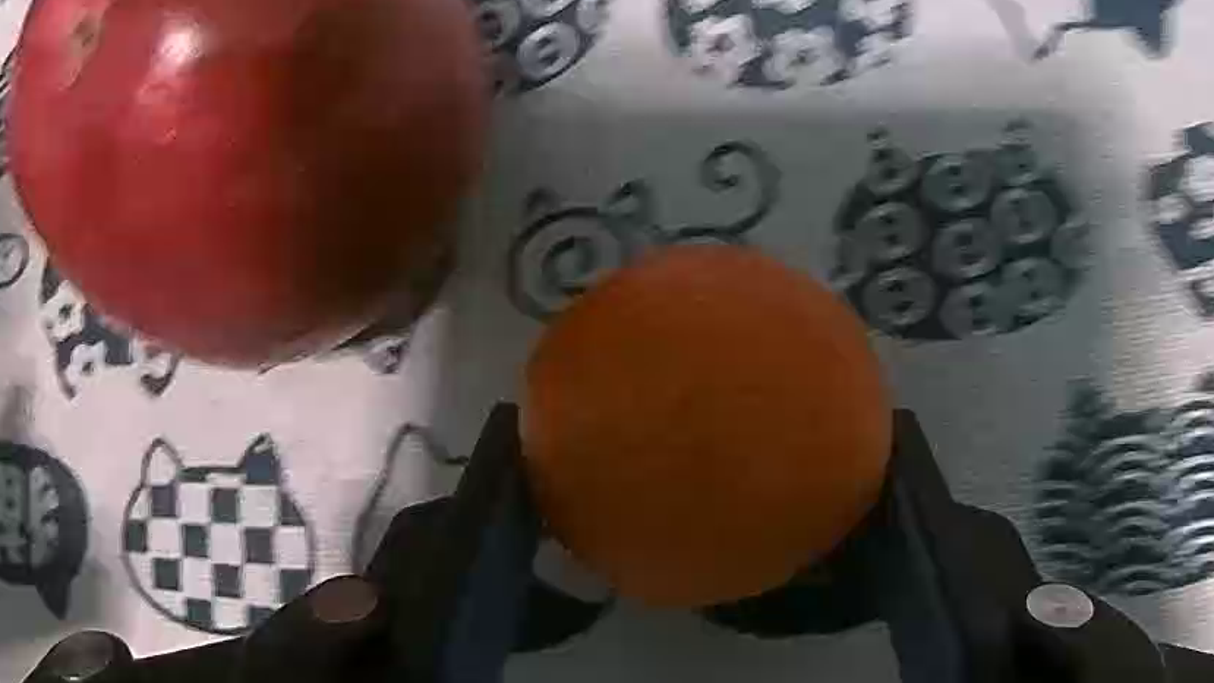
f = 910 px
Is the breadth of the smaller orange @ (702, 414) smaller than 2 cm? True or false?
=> False.
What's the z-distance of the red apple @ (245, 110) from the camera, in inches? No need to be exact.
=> 4 in.
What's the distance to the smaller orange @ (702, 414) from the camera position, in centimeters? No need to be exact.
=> 9 cm.
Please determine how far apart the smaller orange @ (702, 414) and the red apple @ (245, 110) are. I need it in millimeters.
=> 59 mm.
